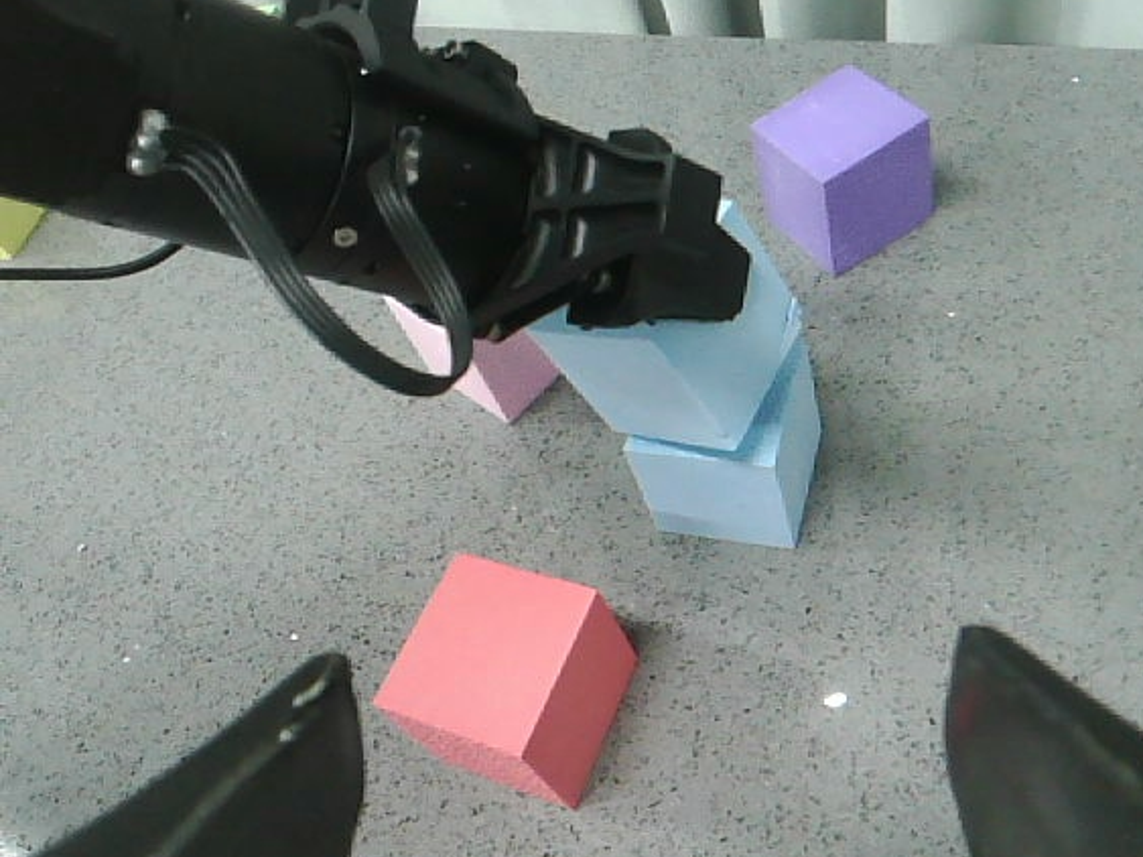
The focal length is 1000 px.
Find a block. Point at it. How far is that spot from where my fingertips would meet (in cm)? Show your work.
Where the fingertips would meet: pixel (669, 716), depth ~ 11.7 cm
Block: pixel (512, 669), depth ~ 33.5 cm
Ahead = object depth - fingertip depth = 33.5 - 11.7 = 21.8 cm
Right of the fingertips ~ -4.7 cm
Down from the fingertips ~ 4.4 cm
Distance = sqrt(ahead**2 + right**2 + down**2) = sqrt(21.8**2 + (-4.7)**2 + 4.4**2) = 22.7 cm
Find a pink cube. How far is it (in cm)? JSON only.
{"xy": [508, 374], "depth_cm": 46.2}
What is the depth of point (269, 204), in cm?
21.2
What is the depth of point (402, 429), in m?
0.495
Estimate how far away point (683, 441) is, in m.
0.354
